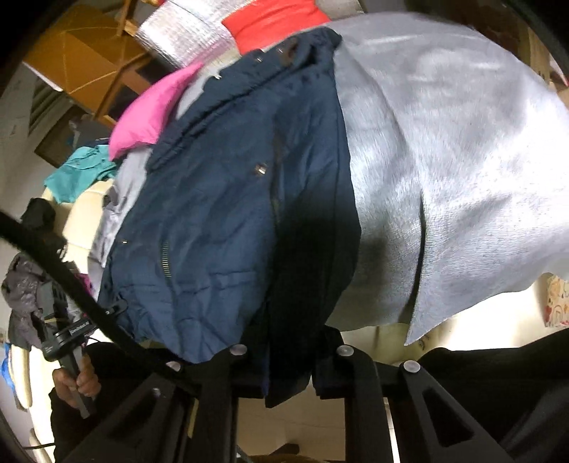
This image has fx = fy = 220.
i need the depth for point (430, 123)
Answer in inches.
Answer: 4.1 in
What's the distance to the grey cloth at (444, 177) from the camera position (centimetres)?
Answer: 9.7 cm
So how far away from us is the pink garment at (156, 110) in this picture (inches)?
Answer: 19.4 in
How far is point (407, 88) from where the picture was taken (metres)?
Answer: 0.119 m
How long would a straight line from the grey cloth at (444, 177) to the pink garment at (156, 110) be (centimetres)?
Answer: 75.4 cm
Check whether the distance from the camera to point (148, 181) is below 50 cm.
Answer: yes
